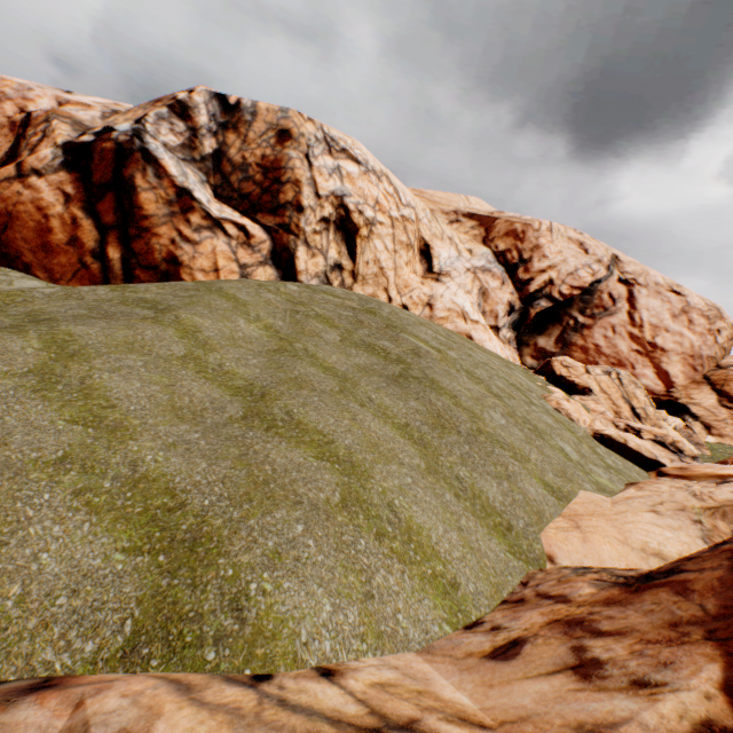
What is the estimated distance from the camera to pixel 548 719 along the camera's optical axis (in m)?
2.56

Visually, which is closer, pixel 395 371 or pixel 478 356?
pixel 395 371

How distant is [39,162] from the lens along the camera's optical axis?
19641mm

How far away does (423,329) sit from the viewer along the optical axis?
18.5 meters

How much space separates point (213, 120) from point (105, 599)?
26341 mm

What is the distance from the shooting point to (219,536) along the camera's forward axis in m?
4.75

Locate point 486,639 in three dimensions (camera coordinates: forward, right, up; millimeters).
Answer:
(4293, 1402, -3200)

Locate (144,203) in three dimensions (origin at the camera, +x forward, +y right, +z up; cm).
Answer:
(1919, -1160, 854)

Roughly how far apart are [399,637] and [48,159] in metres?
27.2

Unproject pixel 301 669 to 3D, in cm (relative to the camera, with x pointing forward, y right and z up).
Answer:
(357, -63, -295)

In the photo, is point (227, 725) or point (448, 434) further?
point (448, 434)

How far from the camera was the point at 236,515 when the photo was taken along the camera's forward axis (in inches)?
201

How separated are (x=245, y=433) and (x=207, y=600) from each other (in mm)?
3495

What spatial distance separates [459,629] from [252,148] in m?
25.4

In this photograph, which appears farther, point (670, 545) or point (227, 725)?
point (670, 545)

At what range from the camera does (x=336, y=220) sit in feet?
76.3

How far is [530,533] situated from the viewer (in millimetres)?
8195

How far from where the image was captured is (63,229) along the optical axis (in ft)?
64.0

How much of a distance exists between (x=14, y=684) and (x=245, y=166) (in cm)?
2436

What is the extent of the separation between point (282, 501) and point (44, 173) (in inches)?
969

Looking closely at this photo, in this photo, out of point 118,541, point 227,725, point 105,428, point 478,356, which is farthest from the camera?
point 478,356

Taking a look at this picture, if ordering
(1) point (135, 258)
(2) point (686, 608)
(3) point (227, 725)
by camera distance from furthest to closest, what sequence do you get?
(1) point (135, 258)
(2) point (686, 608)
(3) point (227, 725)

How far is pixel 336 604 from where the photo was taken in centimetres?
432
